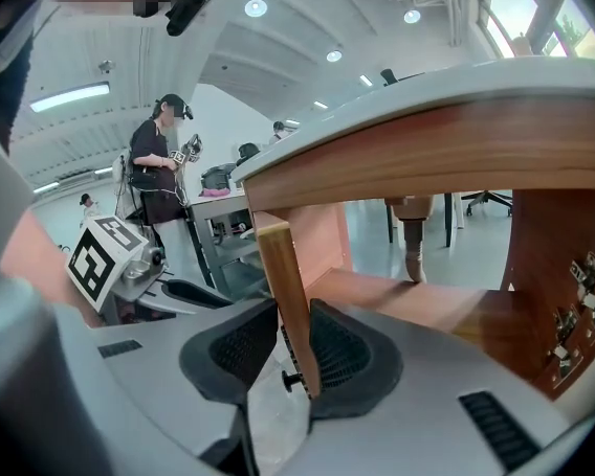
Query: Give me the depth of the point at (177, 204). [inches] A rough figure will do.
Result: 31
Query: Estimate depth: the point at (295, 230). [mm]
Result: 428
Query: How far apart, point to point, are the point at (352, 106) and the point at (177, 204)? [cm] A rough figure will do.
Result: 103
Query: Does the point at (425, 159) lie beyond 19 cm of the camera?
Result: no
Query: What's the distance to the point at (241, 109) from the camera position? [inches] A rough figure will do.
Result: 129
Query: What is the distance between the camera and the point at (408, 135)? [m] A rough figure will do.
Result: 0.11
